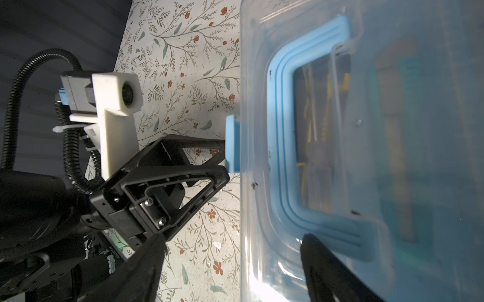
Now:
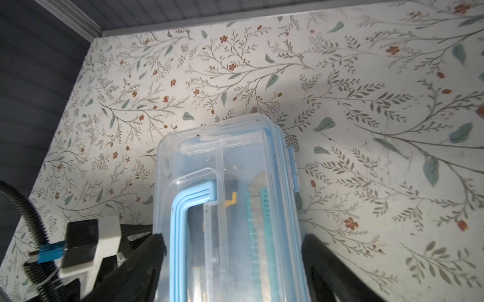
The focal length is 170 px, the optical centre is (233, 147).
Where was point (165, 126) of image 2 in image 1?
[224, 42]
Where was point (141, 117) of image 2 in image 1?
[196, 38]
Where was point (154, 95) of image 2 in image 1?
[209, 10]
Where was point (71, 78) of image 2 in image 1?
[123, 17]
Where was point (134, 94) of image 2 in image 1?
[186, 16]
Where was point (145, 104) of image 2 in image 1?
[199, 23]
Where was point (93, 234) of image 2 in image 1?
moved
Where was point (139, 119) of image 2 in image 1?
[193, 41]
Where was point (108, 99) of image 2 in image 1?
[159, 28]
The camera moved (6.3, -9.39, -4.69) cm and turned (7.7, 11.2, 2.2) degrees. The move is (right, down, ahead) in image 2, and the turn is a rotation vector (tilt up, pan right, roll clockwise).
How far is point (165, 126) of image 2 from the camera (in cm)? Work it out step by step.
In image 1: (224, 42)
Lens distortion: small, but non-square pixels can throw off triangulation
Estimated depth ≈ 37.3 cm
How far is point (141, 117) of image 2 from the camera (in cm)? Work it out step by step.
In image 1: (196, 38)
Lens distortion: small, but non-square pixels can throw off triangulation
Estimated depth ≈ 40.5 cm
